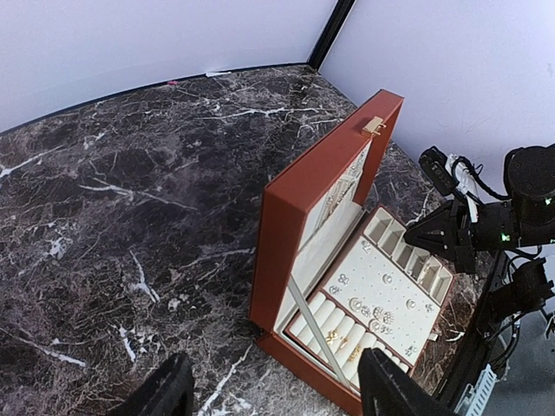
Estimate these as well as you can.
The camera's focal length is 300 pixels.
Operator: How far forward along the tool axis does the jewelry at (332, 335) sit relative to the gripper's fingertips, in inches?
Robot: 5.6
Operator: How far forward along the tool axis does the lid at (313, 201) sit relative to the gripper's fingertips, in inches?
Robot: 3.5
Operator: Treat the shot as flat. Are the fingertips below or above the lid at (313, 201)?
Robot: below
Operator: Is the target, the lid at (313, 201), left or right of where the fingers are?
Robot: right
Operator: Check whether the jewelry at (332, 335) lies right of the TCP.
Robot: yes
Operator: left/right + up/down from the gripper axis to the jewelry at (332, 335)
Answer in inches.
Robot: 2.4 right / 5.7 down
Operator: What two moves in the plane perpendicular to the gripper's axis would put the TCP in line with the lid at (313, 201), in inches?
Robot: 0.8 right / 1.0 up
